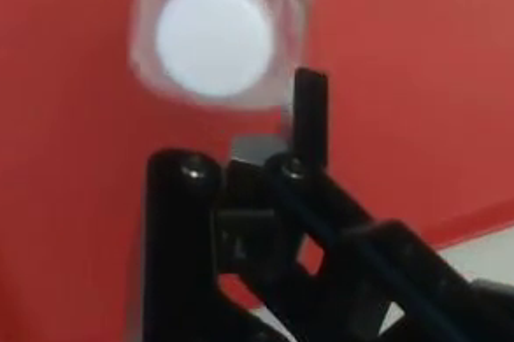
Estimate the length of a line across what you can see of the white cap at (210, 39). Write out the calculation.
Actual size ≈ 3.2 cm
Opposite edges: (162, 64), (269, 11)
Size in pixels = √((269 - 162)² + (64 - 11)²) = 119 px
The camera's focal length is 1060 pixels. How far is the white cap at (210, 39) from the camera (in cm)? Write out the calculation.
Depth = focal length × actual size / size in pixels = 1060 × 3.2 / 119 = 28.5 cm
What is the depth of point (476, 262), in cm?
56.1
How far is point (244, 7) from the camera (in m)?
0.283
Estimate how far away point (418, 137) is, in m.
0.530
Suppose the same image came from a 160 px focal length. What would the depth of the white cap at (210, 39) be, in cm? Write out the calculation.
Depth = focal length × actual size / size in pixels = 160 × 3.2 / 119 = 4.3 cm
